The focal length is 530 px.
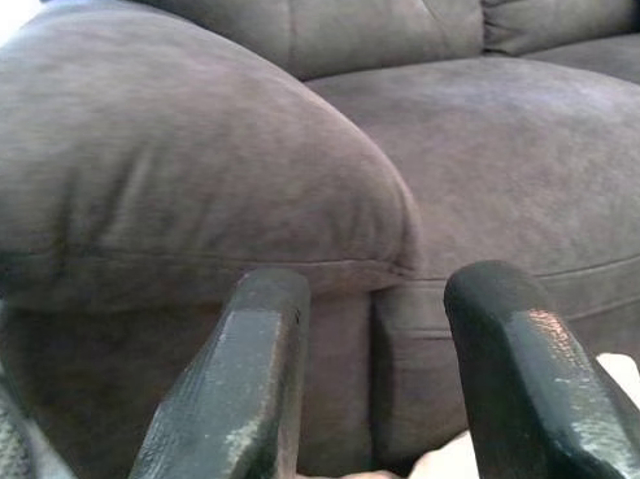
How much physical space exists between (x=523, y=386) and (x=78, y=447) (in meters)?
0.34

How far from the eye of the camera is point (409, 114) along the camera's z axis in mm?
553

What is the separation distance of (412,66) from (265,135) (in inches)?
22.95

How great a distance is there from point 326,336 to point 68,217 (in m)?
0.20

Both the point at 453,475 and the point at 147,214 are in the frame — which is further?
the point at 453,475

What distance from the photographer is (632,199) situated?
17.83 inches

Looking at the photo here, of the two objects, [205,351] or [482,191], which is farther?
[482,191]

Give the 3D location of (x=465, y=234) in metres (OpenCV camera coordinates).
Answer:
(0.114, -0.004, 0.406)

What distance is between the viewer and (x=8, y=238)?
221 millimetres

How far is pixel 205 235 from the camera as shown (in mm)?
245

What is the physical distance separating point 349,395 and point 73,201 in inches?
9.99

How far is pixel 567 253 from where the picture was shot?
41.7 centimetres

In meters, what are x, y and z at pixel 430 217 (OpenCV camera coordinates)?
(0.088, -0.018, 0.416)

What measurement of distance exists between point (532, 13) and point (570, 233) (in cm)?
63.9

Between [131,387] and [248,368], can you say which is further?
[131,387]

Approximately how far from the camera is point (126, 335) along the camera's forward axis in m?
0.29

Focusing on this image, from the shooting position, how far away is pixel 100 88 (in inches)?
9.79

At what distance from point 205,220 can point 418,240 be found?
0.460 ft

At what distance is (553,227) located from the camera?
422 millimetres

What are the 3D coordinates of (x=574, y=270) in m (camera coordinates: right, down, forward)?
(0.207, 0.025, 0.417)

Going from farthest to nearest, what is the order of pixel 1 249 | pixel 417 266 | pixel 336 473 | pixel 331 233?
pixel 336 473 → pixel 417 266 → pixel 331 233 → pixel 1 249

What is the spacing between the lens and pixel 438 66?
0.76m

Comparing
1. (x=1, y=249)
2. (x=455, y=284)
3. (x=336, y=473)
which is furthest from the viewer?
(x=336, y=473)
